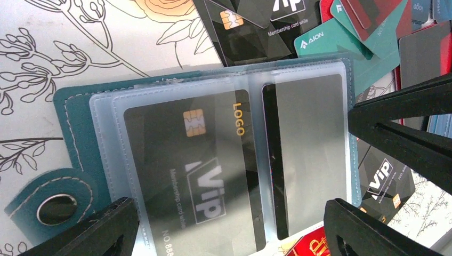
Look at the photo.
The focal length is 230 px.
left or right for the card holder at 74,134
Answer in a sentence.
The answer is left.
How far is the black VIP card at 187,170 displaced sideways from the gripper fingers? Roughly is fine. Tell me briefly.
Just about 19 mm to the left.
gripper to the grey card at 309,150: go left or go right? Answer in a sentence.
It's right for the grey card at 309,150.
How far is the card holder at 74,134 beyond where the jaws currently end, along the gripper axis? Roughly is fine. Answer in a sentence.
The card holder at 74,134 is 8 mm ahead.
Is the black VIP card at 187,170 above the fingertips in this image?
Yes.
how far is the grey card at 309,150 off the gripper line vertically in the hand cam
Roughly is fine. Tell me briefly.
7 mm up in the tool frame.
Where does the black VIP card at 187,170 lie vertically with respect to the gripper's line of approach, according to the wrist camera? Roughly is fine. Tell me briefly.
13 mm up.
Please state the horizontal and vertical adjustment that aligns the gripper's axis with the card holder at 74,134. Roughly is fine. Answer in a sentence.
It's 62 mm to the left and 31 mm up in the gripper's frame.
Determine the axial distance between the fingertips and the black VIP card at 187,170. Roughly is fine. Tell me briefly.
About 9 mm.
